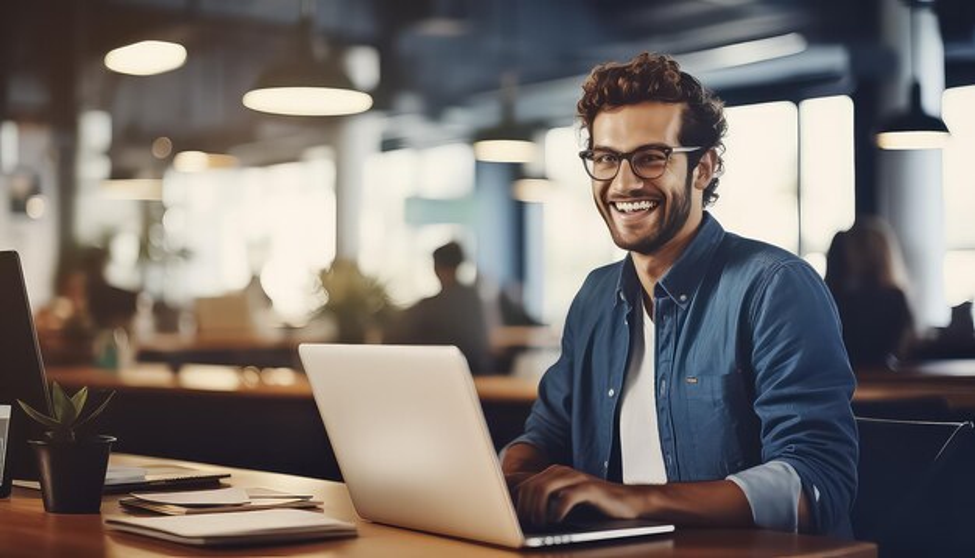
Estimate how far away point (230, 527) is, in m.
1.71
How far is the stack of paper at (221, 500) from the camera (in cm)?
200.8
